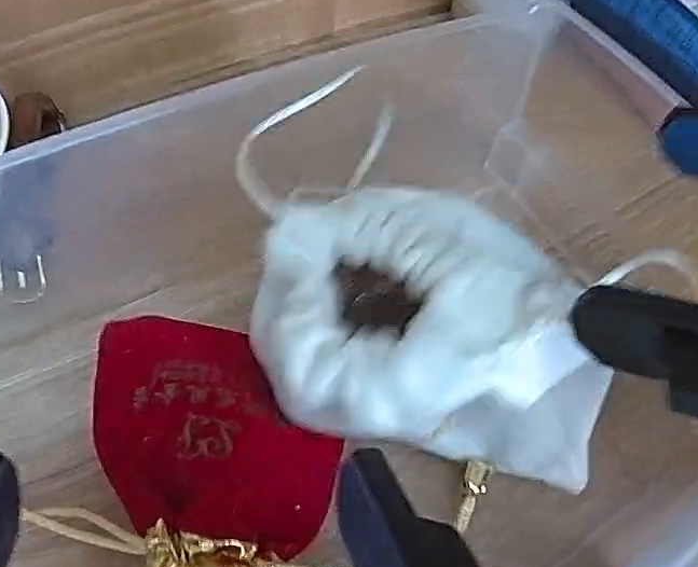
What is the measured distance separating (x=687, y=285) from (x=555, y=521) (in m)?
0.12

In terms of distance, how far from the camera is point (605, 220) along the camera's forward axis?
0.863ft

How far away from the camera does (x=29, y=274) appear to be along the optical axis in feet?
0.63

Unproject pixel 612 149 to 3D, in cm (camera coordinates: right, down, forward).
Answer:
(10.0, -4.9, 23.1)

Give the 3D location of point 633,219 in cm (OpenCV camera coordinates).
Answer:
(12.6, -2.7, 27.0)

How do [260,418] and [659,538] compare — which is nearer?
[260,418]

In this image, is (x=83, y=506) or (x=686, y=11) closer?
(x=83, y=506)

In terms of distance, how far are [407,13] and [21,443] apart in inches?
11.30

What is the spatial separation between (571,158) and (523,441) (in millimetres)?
126

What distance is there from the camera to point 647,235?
0.27 metres

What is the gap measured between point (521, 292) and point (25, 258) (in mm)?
142

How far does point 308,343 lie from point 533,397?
0.175 ft

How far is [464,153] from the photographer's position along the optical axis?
0.838 ft

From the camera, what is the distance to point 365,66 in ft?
0.60

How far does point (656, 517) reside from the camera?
191 millimetres

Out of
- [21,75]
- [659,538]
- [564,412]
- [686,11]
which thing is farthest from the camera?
[686,11]

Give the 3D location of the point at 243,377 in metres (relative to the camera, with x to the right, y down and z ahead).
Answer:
(-0.028, 0.025, 0.174)

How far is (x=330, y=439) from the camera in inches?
6.73

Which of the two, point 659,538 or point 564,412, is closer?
point 564,412

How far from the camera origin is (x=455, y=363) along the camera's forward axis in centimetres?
13.9

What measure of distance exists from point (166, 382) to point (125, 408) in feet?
0.04

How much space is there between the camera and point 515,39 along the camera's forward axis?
0.22 meters

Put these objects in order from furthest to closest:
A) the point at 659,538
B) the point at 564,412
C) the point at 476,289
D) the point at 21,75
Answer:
1. the point at 21,75
2. the point at 659,538
3. the point at 564,412
4. the point at 476,289
